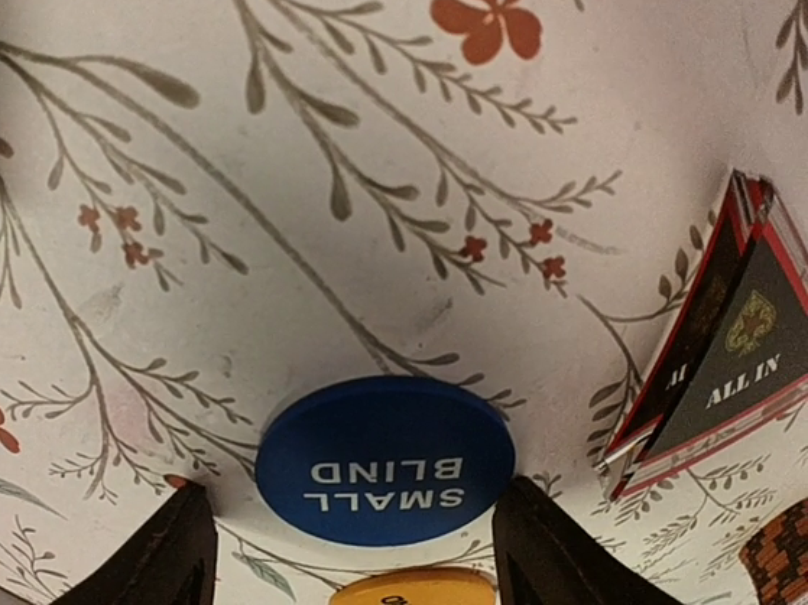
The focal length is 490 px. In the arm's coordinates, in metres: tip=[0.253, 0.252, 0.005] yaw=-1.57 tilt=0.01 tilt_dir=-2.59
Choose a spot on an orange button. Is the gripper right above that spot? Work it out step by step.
Orange button: at (414, 586)
Where the gripper would land: (354, 506)
Error right in the picture ≈ 0.014 m
Error up in the picture ≈ -0.035 m
Picture right, in the arm's axes = (cos(yaw), sin(yaw)) = (cos(-1.57), sin(-1.57)) = (0.001, -1.000)
Picture up, in the arm's axes = (-sin(yaw), cos(yaw)) = (1.000, 0.001)
Move = error right × picture right + error up × picture up = 0.014 × (0.001, -1.000) + (-0.035) × (1.000, 0.001) = (-0.035, -0.014) m
Goal = tip + move = (0.253, 0.252) + (-0.035, -0.014) = (0.218, 0.238) m
Distance to move = √((-0.035)² + (-0.014)²) = 0.038 m
Lined up (within 0.02 m)? 0.038 ≥ 0.02, so no
